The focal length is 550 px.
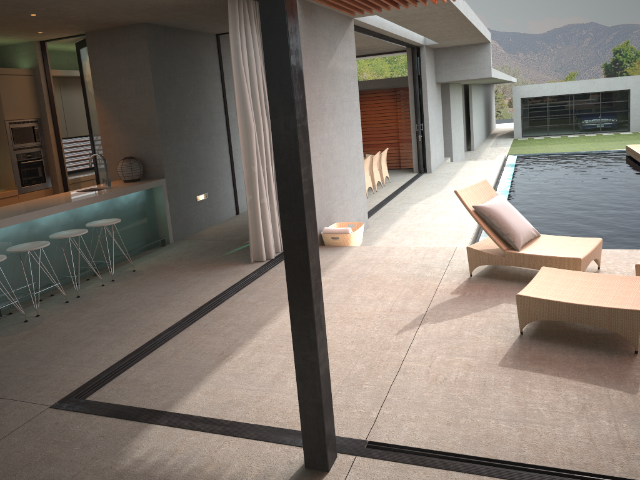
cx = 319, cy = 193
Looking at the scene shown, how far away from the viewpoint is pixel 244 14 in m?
6.07

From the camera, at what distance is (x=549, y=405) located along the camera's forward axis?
3022mm

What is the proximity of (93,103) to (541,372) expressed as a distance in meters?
7.22

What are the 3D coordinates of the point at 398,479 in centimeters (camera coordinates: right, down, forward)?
(36, 130, 251)

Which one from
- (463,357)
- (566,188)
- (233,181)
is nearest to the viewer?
(463,357)

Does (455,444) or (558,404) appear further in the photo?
(558,404)

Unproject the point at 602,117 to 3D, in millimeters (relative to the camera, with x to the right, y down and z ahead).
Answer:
(14470, -3880, 28259)

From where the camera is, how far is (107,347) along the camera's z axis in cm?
426

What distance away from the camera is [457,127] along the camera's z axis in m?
19.5

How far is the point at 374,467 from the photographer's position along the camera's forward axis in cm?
261

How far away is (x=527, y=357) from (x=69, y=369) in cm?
315

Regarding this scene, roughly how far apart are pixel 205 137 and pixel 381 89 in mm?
11654

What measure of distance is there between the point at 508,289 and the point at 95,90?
5.97 m

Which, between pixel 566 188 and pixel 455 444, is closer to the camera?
pixel 455 444

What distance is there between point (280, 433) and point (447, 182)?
34.4ft

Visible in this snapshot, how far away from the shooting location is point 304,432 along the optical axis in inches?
103

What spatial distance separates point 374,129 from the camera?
63.8ft

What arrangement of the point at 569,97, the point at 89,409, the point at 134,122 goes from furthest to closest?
1. the point at 569,97
2. the point at 134,122
3. the point at 89,409

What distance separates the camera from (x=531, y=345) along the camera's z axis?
3.74 meters

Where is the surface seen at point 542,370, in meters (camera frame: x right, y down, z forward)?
(1.37, 1.09, 3.39)

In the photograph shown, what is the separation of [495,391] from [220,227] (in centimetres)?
582

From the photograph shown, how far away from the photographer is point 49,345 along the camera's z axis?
440cm

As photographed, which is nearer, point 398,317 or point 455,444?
point 455,444
